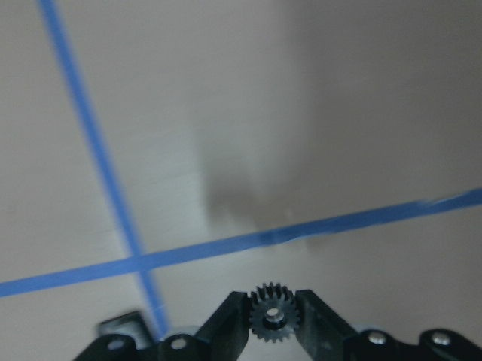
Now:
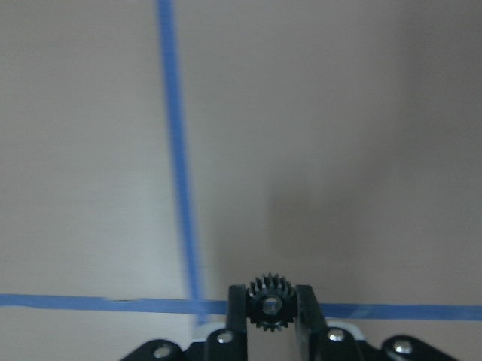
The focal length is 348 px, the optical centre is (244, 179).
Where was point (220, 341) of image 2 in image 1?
on the gripper
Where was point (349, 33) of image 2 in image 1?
out of view
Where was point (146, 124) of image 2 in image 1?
out of view
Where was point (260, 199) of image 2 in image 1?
out of view
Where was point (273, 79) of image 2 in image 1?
out of view
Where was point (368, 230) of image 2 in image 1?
out of view
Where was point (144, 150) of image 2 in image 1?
out of view
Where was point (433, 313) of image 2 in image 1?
out of view
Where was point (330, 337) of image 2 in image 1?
on the gripper
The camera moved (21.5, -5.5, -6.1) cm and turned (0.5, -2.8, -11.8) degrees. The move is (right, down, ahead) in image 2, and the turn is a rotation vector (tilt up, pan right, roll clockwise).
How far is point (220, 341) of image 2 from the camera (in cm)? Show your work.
In image 1: it moves with the camera, so can't triangulate
Depth by eye ≈ 11.1 cm
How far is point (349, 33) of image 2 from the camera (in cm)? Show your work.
In image 1: out of view, so can't triangulate
Depth by eye ≈ 19.9 cm
